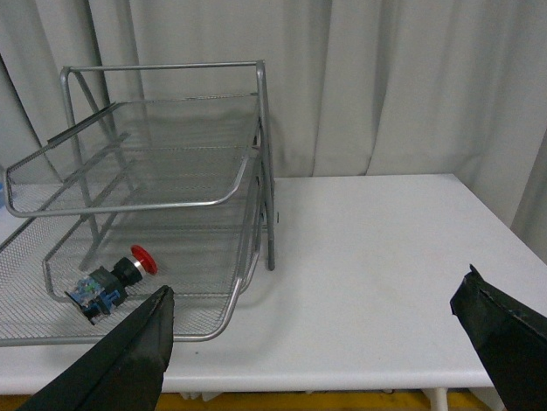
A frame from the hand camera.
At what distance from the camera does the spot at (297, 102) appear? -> 25.4 in.
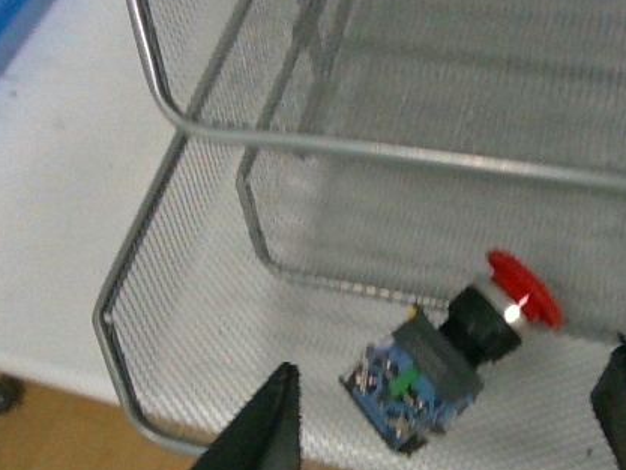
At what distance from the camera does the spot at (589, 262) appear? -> 12.2 in.
